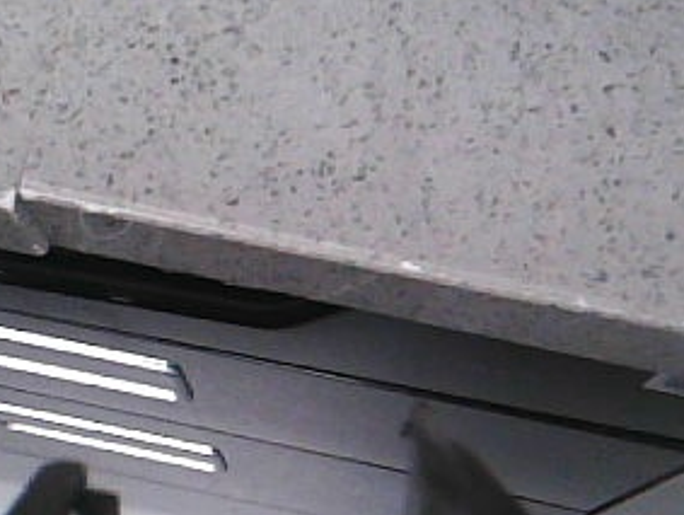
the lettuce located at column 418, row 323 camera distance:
no lettuce visible
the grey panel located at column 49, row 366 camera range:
59.4 cm
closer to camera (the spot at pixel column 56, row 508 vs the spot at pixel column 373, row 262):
the spot at pixel column 56, row 508
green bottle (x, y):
green bottle not visible
